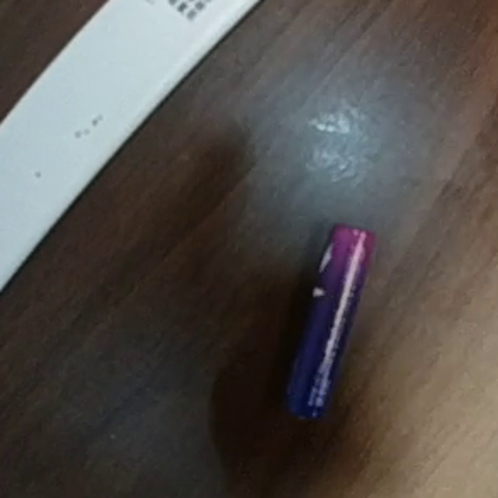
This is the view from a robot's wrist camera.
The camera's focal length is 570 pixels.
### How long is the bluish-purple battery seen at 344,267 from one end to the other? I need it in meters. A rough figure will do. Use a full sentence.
Physically, the bluish-purple battery seen at 344,267 is about 0.04 m in length.

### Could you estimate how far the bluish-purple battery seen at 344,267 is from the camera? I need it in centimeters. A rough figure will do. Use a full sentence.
The bluish-purple battery seen at 344,267 lies at roughly 12 cm from the camera.

